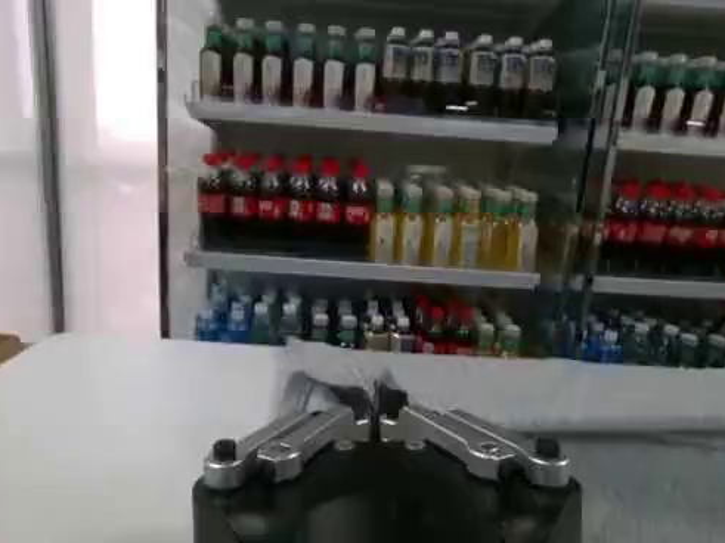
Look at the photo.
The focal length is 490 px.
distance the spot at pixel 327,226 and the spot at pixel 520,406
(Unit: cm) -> about 88.3 cm
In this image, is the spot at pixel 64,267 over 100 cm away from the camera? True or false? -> true
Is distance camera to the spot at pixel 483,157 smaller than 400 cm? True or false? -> true
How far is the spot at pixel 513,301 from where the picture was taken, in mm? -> about 1420 mm
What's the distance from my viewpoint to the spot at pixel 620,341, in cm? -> about 133.9 cm
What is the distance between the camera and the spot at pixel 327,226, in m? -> about 1.224 m
